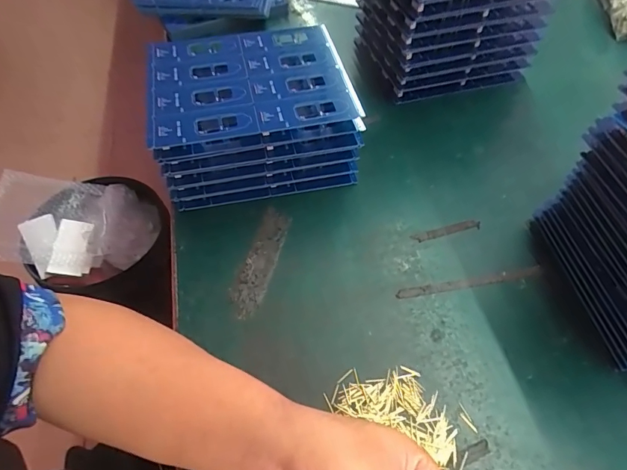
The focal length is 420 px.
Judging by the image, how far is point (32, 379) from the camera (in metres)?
0.29

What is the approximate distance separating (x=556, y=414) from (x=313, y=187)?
0.30 meters

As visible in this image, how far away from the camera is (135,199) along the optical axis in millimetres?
1054

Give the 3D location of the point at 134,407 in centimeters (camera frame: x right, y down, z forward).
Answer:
(-12.3, 11.9, 29.1)

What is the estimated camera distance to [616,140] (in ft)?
0.98

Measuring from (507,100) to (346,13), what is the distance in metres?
0.29

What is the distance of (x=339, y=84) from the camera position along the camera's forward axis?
0.40 metres

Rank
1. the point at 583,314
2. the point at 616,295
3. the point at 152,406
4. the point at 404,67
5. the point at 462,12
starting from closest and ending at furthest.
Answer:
the point at 152,406, the point at 616,295, the point at 583,314, the point at 462,12, the point at 404,67

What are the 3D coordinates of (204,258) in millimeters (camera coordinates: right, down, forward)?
(-108, 24, 416)

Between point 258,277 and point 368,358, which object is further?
point 258,277

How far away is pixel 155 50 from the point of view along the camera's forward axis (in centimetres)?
46.8

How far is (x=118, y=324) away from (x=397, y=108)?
408 millimetres

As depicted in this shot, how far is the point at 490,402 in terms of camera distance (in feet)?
1.07

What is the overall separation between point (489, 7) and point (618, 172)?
0.840ft

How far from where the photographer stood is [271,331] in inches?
14.28

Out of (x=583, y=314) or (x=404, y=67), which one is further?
(x=404, y=67)

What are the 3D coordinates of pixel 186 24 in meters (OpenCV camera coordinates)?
(-0.210, -0.348, 0.697)

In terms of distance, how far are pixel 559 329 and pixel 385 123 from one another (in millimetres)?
300

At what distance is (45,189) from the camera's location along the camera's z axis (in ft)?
3.34

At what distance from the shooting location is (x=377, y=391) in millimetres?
333

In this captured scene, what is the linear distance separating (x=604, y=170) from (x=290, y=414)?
28.3cm

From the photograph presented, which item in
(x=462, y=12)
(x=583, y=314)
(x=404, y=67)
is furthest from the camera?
(x=404, y=67)

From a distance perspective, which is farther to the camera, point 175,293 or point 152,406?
point 175,293
